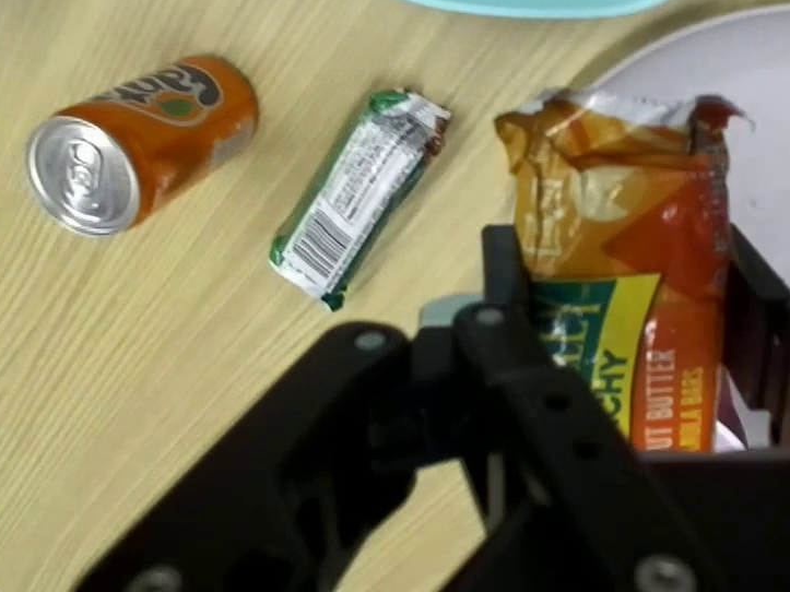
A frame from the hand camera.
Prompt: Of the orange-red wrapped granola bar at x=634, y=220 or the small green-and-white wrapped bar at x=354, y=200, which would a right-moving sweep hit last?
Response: the orange-red wrapped granola bar

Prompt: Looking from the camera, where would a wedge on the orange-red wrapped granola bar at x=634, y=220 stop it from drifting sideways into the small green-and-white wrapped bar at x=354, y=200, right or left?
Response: left

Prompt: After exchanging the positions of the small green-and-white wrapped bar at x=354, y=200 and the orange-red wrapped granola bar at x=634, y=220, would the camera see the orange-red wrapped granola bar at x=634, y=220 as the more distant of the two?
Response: yes

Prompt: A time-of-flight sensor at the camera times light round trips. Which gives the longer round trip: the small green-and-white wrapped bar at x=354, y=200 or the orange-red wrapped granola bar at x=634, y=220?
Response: the small green-and-white wrapped bar

